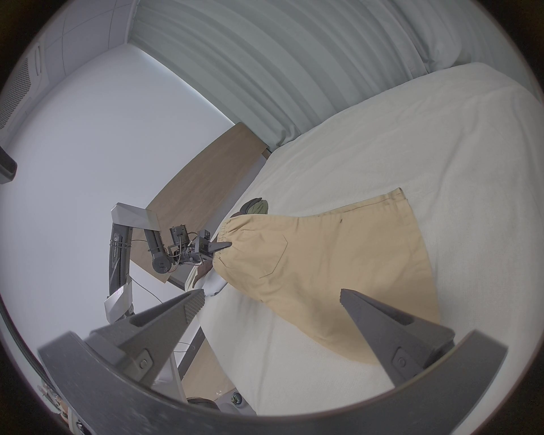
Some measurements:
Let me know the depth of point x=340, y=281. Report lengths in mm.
Around 215 mm.

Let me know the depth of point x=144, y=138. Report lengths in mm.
Around 840 mm.

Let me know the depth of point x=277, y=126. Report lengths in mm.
Around 1218 mm.

